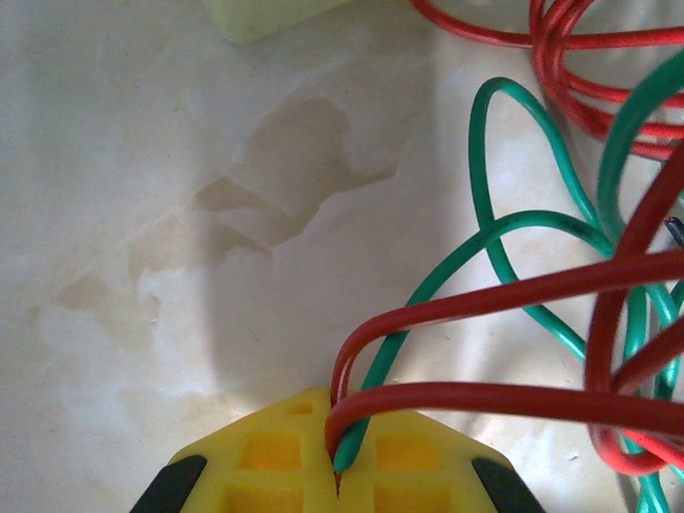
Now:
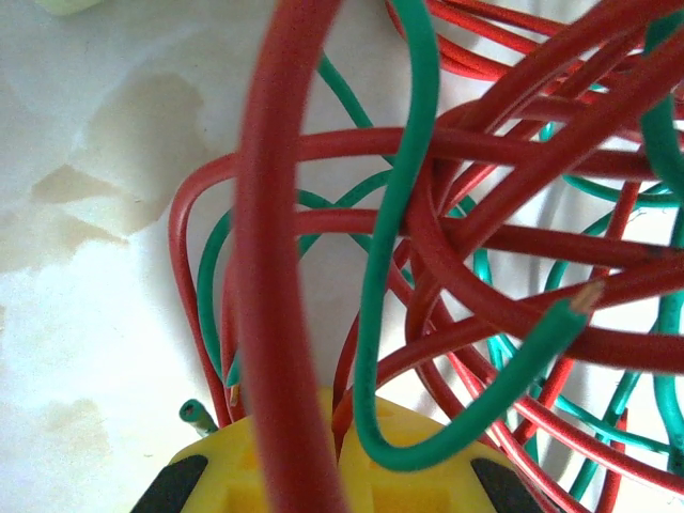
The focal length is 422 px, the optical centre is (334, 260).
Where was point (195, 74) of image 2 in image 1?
[344, 101]
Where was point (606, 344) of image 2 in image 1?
on the gripper
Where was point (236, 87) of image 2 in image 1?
[381, 115]
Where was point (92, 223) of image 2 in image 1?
[241, 232]
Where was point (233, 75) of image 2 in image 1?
[379, 104]
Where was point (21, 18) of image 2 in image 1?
[202, 45]
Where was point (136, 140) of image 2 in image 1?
[287, 159]
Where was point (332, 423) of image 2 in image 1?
on the gripper
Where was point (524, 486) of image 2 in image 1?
on the gripper
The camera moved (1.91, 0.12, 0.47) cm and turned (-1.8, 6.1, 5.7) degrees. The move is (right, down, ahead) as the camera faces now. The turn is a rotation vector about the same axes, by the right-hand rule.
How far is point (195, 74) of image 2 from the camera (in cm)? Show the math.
Same point in image 1: (344, 101)
Lens distortion: small
With the camera's turn undone = (344, 101) rotated by (1.8, -6.1, -5.7) degrees = (282, 87)
Disparity in x = 282 − 195 = 87 px
Pixels from centre = 282 − 334 = -52 px
Depth = (focal length × move right − pixels from centre × move ahead) / disparity = (422 × 1.91 − (-52) × 0.47) / 87 = (806.02 − (-24.44)) / 87 = 830.46 / 87 = 9.5 cm
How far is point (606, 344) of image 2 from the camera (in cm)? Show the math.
Same point in image 1: it moves with the camera, so can't triangulate
Estimated depth ≈ 4.5 cm
